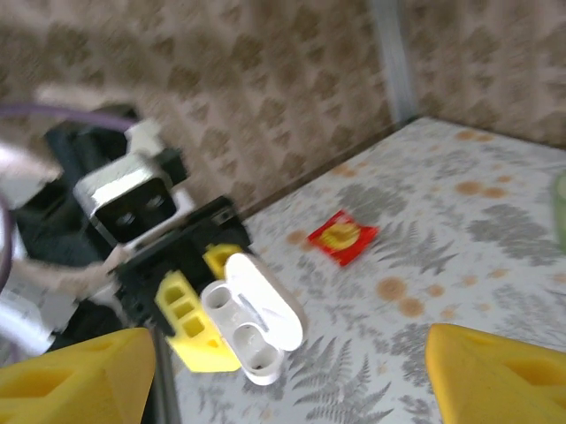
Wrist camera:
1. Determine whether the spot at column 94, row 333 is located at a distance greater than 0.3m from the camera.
Yes.
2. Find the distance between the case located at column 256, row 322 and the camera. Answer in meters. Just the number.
0.179
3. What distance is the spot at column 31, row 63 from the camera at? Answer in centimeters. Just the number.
57.1
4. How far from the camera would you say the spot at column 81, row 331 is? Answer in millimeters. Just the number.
421
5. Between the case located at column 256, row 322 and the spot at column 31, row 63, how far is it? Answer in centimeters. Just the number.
64.5
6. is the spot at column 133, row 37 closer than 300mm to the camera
No.
